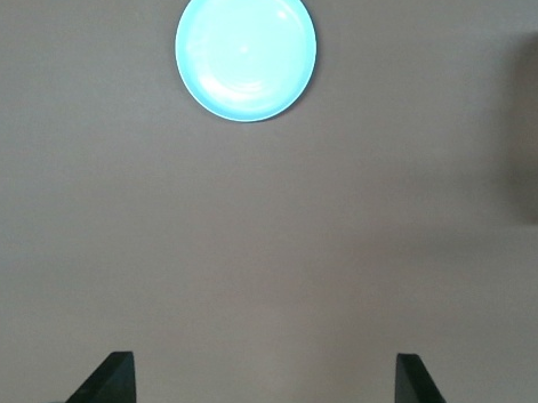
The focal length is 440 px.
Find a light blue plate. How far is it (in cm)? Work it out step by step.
Pixel: (247, 40)
Opposite edges: (176, 47), (315, 47)
Size in the image = 315 - 176 = 139 px
True size ~ 18.3 cm
Distance = focal length * true size / size in the image = 440 * 18.3 / 139 = 57.9 cm
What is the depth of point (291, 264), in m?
0.65
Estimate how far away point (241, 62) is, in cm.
59.0
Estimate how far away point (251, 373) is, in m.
0.68
